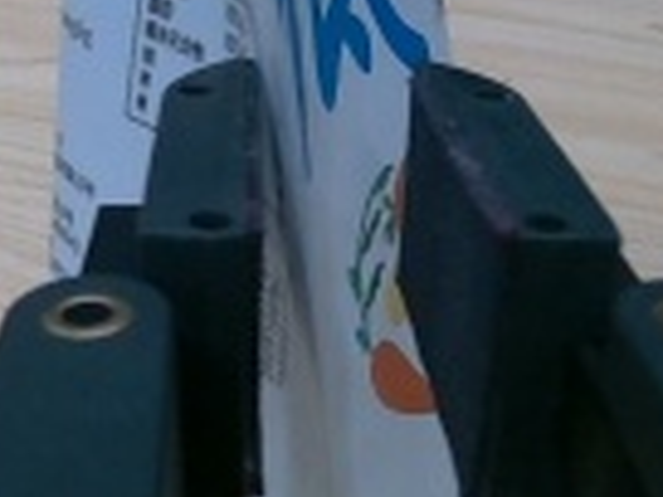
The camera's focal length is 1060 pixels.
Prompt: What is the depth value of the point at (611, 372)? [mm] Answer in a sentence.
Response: From the viewpoint of this photo, the point at (611, 372) is 75 millimeters away.

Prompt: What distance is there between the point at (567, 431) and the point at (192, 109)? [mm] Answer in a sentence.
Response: As the crow flies, the point at (567, 431) to the point at (192, 109) is 41 millimeters.

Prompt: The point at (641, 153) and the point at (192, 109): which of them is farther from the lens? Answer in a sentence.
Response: Of the point at (641, 153) and the point at (192, 109), the more remote from the camera is the point at (641, 153).

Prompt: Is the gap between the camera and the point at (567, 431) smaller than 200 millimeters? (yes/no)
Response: yes

